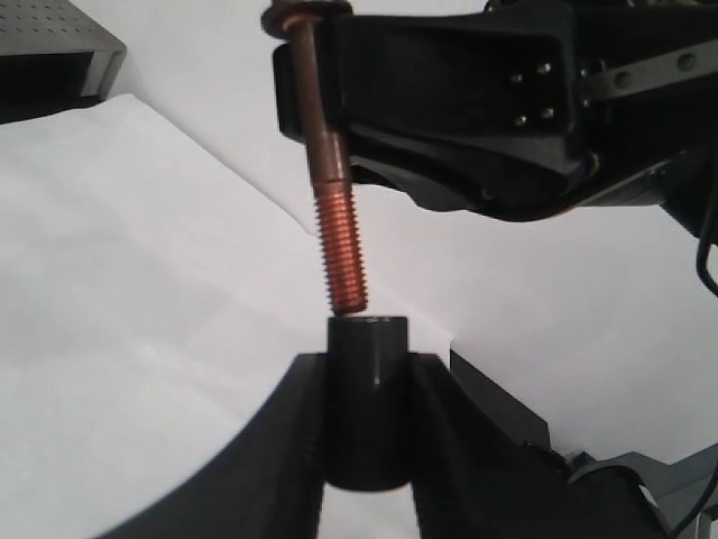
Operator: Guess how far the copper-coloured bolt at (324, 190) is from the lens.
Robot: 11.7 centimetres
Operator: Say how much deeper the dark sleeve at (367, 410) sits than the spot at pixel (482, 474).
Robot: 3.2 centimetres
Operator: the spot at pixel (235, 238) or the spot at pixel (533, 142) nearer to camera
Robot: the spot at pixel (533, 142)
